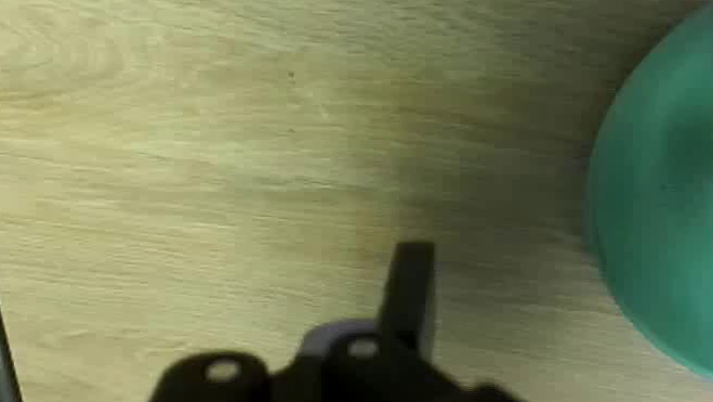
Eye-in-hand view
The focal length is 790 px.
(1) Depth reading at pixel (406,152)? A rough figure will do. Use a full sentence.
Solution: The picture puts pixel (406,152) at a depth of 0.34 metres.
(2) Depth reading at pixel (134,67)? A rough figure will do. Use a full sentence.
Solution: The picture puts pixel (134,67) at a depth of 0.36 metres.
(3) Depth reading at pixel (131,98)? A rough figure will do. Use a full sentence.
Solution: The picture puts pixel (131,98) at a depth of 0.36 metres.
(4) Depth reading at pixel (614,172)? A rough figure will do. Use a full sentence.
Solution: The picture puts pixel (614,172) at a depth of 0.26 metres.
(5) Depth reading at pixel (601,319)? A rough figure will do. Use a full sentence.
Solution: The picture puts pixel (601,319) at a depth of 0.34 metres.
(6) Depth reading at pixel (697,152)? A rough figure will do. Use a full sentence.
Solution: The picture puts pixel (697,152) at a depth of 0.29 metres.
